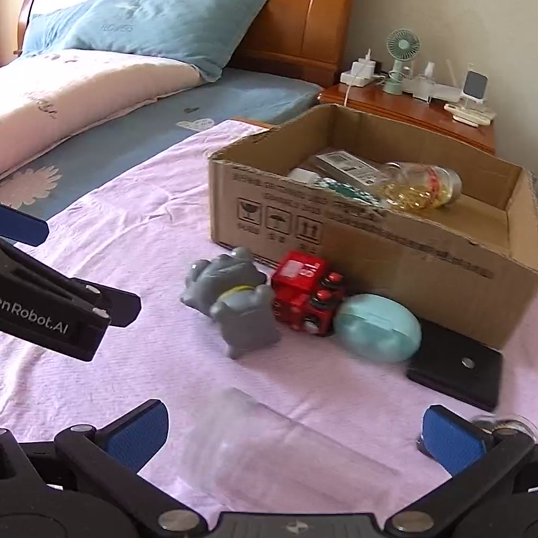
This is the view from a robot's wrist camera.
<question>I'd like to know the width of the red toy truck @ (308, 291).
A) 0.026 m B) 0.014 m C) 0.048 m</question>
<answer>C</answer>
